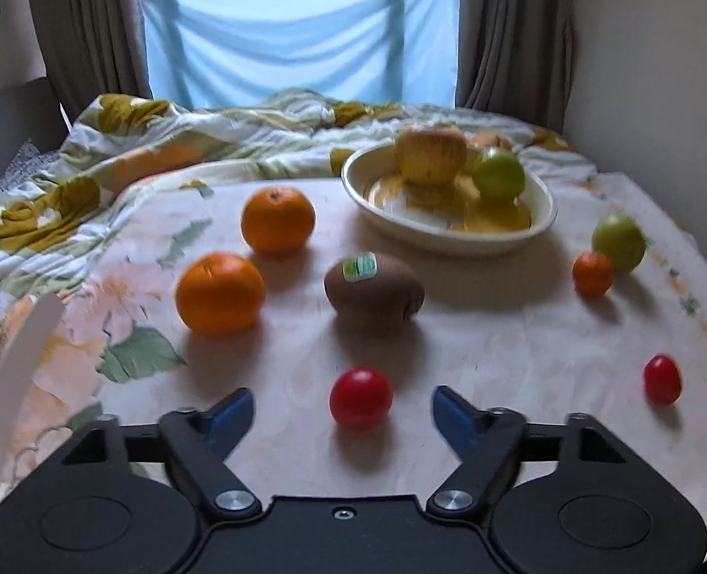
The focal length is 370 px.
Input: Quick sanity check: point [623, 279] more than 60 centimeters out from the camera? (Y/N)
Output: N
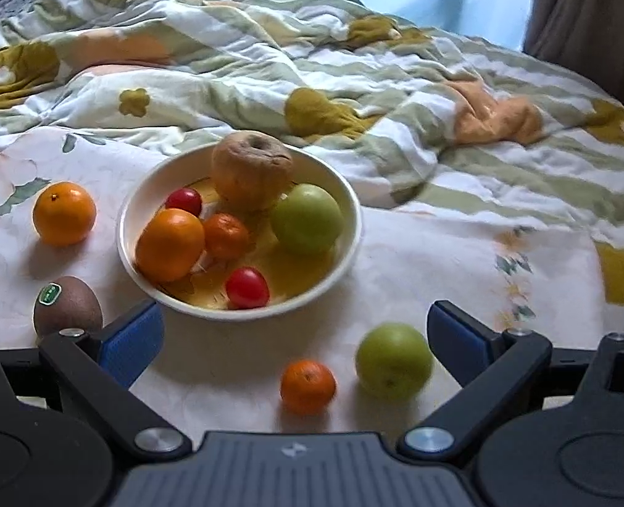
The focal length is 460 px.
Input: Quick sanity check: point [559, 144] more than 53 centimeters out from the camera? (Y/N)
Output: Y
